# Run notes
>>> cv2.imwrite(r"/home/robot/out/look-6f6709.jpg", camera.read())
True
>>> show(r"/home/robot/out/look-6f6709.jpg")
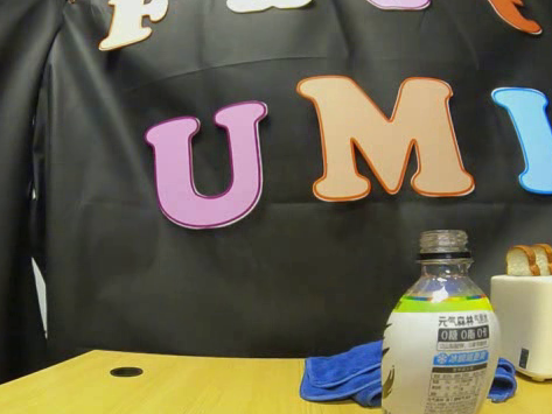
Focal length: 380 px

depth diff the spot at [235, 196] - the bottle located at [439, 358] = 711 mm
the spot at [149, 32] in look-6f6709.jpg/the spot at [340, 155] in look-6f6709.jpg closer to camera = The spot at [340, 155] in look-6f6709.jpg
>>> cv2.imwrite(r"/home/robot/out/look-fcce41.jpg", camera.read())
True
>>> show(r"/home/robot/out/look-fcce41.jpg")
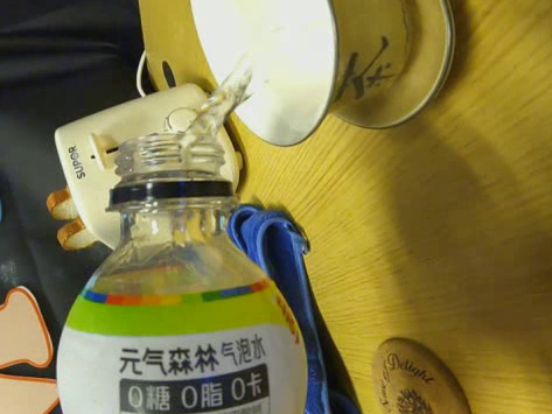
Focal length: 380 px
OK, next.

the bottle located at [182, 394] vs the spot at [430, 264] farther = The spot at [430, 264]
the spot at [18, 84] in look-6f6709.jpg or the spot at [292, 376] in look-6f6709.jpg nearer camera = The spot at [292, 376] in look-6f6709.jpg
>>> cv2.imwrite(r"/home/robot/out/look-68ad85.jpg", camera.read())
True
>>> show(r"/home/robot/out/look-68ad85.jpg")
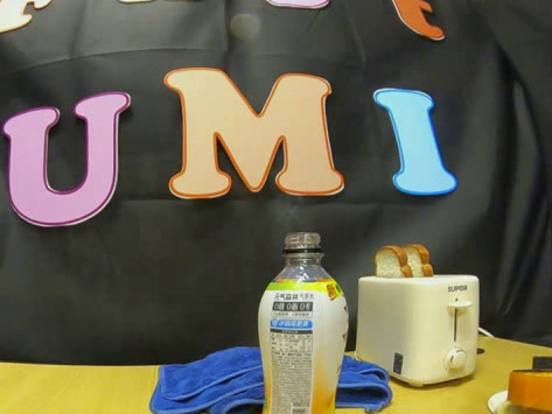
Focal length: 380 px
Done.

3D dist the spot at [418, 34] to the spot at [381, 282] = 946 mm
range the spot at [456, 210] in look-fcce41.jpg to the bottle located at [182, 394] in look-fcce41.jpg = 146 mm
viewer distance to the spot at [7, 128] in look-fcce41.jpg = 562 mm
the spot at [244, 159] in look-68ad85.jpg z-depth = 833 mm
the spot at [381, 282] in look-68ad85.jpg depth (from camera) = 613 mm
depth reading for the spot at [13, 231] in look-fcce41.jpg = 542 mm
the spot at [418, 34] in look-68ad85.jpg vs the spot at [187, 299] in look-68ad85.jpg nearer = The spot at [187, 299] in look-68ad85.jpg
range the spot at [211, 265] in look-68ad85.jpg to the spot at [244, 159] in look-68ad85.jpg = 278 mm
